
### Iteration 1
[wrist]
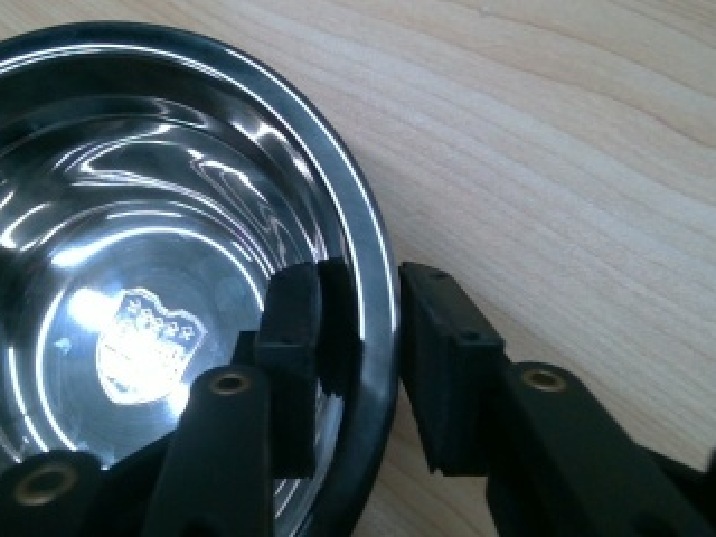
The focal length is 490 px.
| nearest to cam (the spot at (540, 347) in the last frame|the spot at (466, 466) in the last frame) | The spot at (466, 466) in the last frame |

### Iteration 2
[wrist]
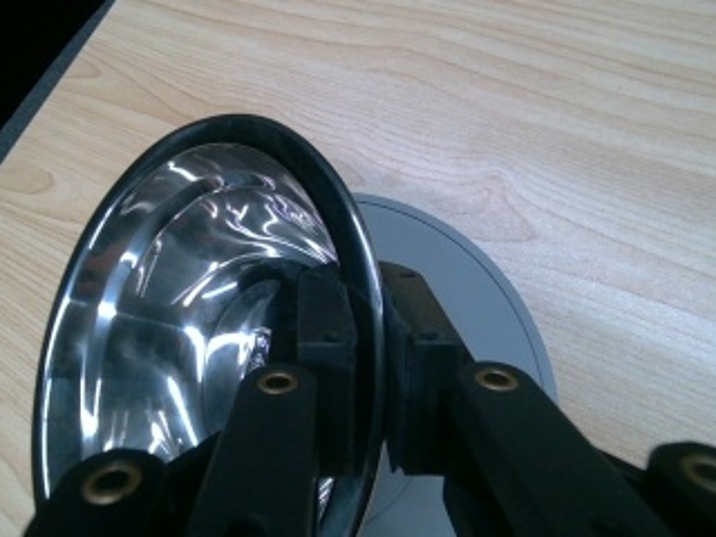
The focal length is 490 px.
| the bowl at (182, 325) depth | 163 mm |
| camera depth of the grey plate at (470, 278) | 174 mm |
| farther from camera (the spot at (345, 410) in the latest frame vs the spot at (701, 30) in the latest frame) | The spot at (701, 30) in the latest frame |

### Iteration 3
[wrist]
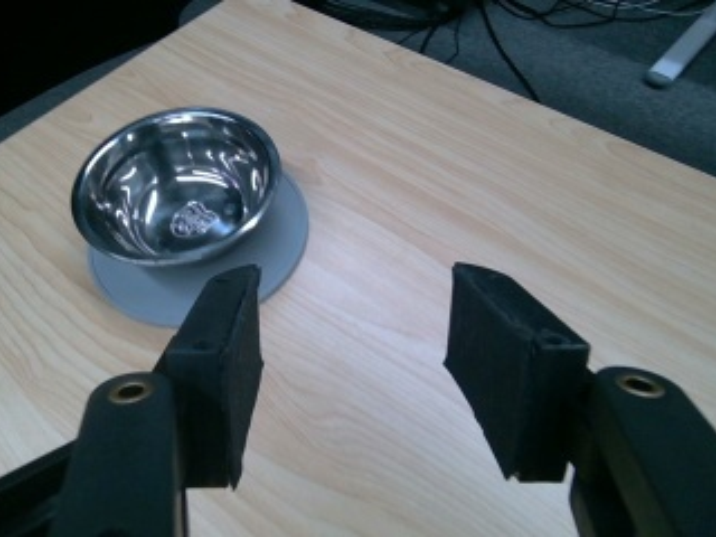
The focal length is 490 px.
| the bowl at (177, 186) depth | 356 mm |
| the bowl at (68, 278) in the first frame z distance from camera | 132 mm |
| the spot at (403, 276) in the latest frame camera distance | 337 mm |
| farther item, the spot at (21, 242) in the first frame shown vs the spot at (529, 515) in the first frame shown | The spot at (21, 242) in the first frame shown |
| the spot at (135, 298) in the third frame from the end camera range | 130 mm |
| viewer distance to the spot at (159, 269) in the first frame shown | 131 mm |
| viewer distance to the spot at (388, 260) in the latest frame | 343 mm |
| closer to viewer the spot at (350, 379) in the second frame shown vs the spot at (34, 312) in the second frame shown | The spot at (350, 379) in the second frame shown |
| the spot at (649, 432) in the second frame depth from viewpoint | 155 mm |
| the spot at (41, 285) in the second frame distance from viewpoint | 209 mm |
